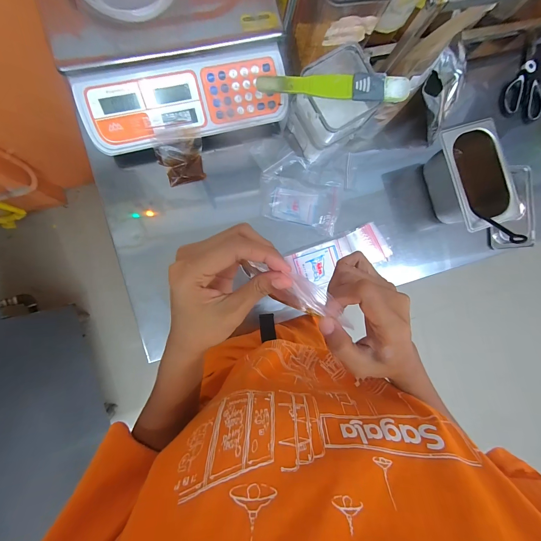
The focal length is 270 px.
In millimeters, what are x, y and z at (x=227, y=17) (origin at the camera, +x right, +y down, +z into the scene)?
(-73, -425, 452)

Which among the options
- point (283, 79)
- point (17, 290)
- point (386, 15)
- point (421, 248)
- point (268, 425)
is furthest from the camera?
point (17, 290)

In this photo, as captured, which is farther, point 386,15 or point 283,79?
point 386,15

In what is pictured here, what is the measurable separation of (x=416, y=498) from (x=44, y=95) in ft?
4.631

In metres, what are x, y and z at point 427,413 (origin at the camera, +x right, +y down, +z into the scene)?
(0.136, 0.124, 0.233)

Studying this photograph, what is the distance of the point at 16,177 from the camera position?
1.083 m

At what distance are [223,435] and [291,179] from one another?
0.441 meters

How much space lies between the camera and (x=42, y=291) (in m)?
1.339

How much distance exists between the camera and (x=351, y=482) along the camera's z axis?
188 millimetres

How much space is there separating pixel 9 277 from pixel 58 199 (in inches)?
16.61

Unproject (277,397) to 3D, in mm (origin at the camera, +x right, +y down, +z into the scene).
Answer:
(6, 114, 242)

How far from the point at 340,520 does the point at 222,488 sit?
0.078 metres

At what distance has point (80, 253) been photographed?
1.369 m

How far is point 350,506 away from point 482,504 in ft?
0.286

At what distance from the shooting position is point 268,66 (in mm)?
435

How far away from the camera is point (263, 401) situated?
235 mm

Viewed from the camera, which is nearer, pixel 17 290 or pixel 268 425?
pixel 268 425

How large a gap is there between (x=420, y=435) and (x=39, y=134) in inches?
58.66

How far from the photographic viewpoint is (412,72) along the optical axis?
384mm

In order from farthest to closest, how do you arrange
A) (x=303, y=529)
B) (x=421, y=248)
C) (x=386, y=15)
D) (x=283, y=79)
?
(x=421, y=248) → (x=386, y=15) → (x=283, y=79) → (x=303, y=529)

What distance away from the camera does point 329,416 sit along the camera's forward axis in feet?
0.769

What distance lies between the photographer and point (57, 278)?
53.63 inches

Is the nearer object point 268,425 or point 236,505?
point 236,505
